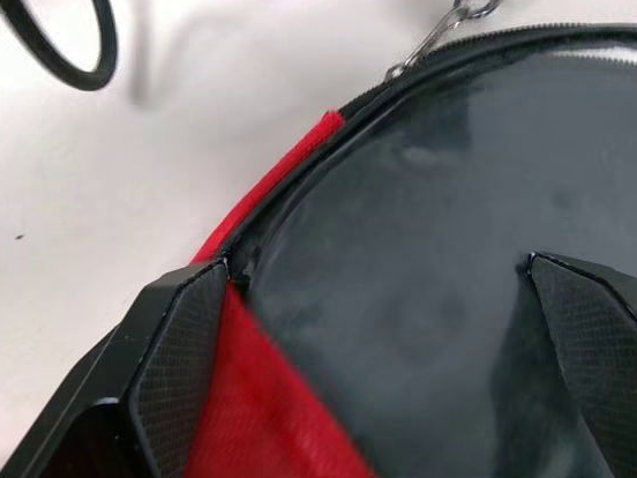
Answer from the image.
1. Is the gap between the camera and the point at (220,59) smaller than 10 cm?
No.
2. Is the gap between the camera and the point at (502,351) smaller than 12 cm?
Yes.
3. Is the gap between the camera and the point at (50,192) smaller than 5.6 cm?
No.
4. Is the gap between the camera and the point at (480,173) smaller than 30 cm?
Yes.
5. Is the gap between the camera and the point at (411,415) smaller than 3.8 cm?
No.
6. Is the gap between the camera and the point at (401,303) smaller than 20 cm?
Yes.
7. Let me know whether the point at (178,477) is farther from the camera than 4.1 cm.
Yes.
